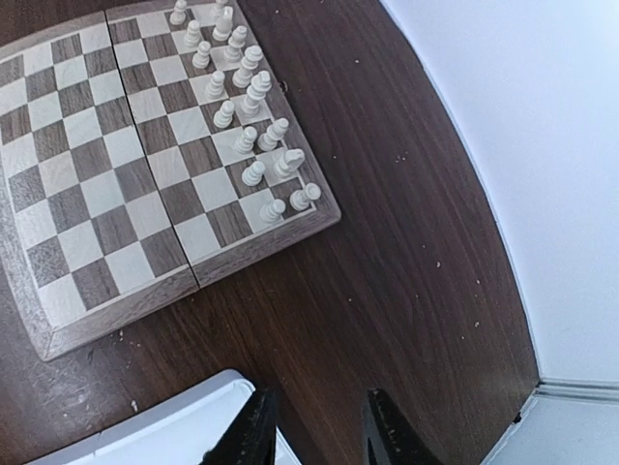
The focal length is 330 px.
Which is nearer to the camera, would you say: pixel (181,440) or pixel (554,212)?
pixel (181,440)

Which is nearer to the camera, would you say: pixel (414,82) or pixel (312,417)?
pixel (312,417)

Which is nearer to the camera, would you say: pixel (250,401) or pixel (293,204)?
pixel (250,401)

how far away is pixel (264,424) from the camera in this shot
Use centimeters.
8.3 cm

Estimate the real-world distance between pixel (414,82) and pixel (312,417). Use centimeters.
45.0 cm

How much distance lies between pixel (181,440) and pixel (554,212), point to point? Use centimeters.
54.0 cm

